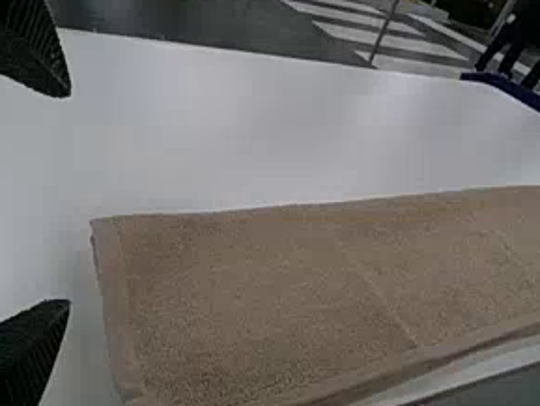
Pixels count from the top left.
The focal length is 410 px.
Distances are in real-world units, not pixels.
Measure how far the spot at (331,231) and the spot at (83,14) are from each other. Around 350 centimeters, point to point.
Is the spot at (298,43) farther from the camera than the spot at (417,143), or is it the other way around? Looks like the spot at (298,43).
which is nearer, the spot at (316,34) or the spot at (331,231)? Pretty sure it's the spot at (331,231).
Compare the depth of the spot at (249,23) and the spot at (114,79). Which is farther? The spot at (249,23) is more distant.
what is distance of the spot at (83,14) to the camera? I'd say 309 centimeters.
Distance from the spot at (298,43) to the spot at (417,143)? Around 366 centimeters, point to point.
